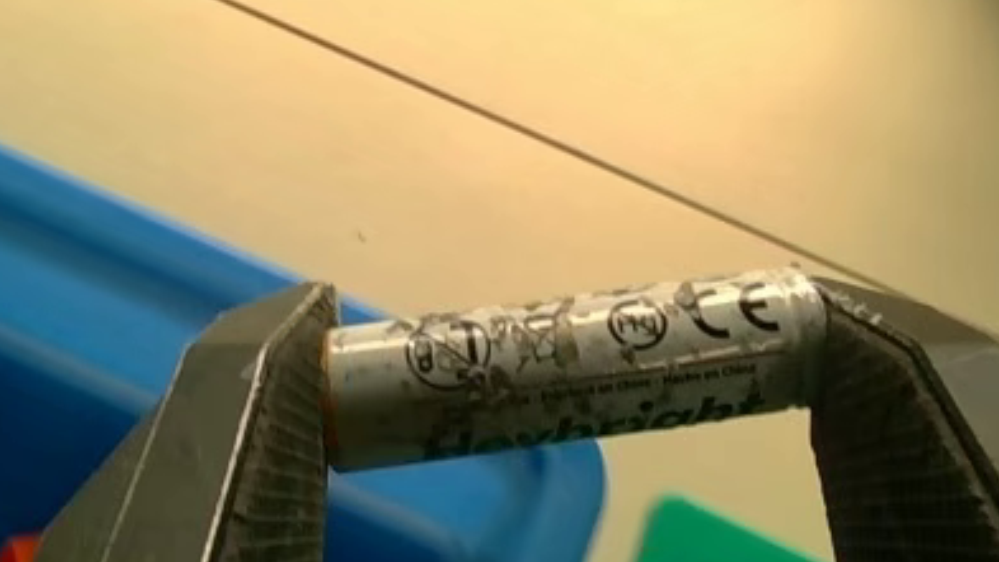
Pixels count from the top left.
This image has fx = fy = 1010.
Before I go further, how long is the silver battery in centimetres? Answer: Roughly 4.5 centimetres.
what depth is the silver battery at
Report lengths in centimetres. Answer: The camera is 9.3 centimetres from the silver battery.
open gripper how much for the silver battery in centimetres? Answer: roughly 1.3 centimetres
